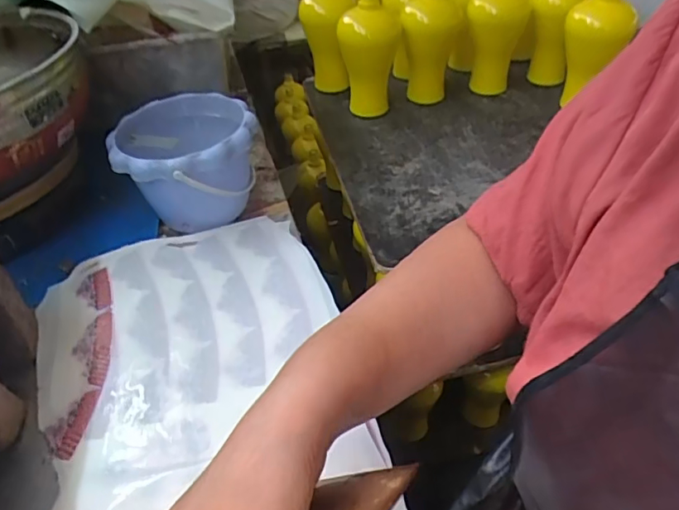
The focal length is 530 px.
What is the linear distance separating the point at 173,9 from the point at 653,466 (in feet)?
2.60

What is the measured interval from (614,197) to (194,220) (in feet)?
1.52

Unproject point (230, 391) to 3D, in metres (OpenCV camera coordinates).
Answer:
(-0.093, 0.116, 0.455)

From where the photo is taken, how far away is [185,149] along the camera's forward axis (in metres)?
0.66

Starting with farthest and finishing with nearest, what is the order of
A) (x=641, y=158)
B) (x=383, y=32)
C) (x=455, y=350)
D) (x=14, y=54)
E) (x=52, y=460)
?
(x=383, y=32) > (x=14, y=54) > (x=52, y=460) > (x=455, y=350) > (x=641, y=158)

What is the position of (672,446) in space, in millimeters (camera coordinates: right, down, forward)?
(124, 71, 199)

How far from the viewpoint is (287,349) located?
48.8 cm

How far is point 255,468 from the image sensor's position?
239 millimetres

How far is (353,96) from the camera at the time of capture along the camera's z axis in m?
1.08

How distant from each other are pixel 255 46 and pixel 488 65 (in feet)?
5.67

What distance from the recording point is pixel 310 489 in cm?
24.7

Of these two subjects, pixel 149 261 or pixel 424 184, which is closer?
pixel 149 261

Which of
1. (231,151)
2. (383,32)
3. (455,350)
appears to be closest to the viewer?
(455,350)

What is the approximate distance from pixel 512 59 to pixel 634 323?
0.96 meters

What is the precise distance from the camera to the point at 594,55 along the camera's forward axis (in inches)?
34.46

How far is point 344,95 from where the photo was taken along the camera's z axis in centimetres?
116.6

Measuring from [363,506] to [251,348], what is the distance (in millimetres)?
259

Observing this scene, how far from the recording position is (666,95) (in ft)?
0.74

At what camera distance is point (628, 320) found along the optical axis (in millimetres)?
234

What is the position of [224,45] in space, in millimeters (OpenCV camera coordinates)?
(-164, -300, 764)

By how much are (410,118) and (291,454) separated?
0.85 metres

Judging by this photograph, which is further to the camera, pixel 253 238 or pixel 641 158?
pixel 253 238
